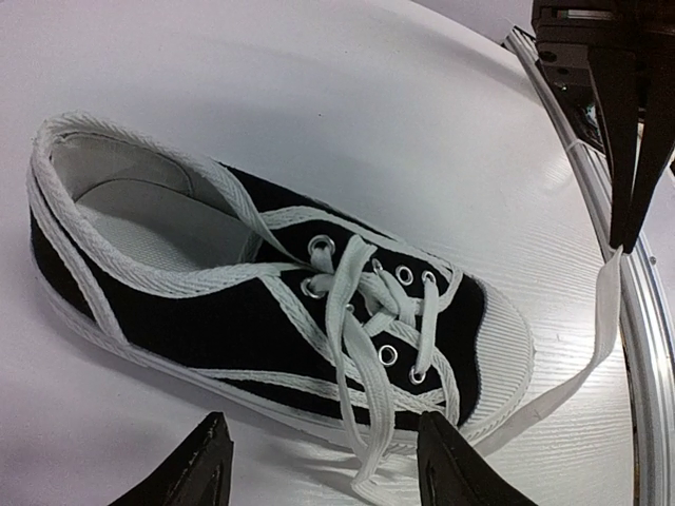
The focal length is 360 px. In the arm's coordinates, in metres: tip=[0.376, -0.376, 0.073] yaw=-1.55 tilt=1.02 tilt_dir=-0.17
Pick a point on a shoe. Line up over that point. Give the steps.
Shoe: at (224, 279)
Spot straight below the gripper: (285, 437)
Error right in the image ≈ -0.033 m
Error up in the image ≈ 0.041 m
Image right, in the arm's axes = (cos(yaw), sin(yaw)) = (cos(-1.55), sin(-1.55)) = (0.021, -1.000)
Image up, in the arm's axes = (-sin(yaw), cos(yaw)) = (1.000, 0.021)
Move = error right × image right + error up × image up = -0.033 × (0.021, -1.000) + 0.041 × (1.000, 0.021) = (0.040, 0.034) m
New position = tip + move = (0.376, -0.376) + (0.040, 0.034) = (0.416, -0.342) m
Length of the move = √(0.040² + 0.034²) = 0.052 m
Lined up already (within 0.02 m)? 0.052 ≥ 0.02, so no
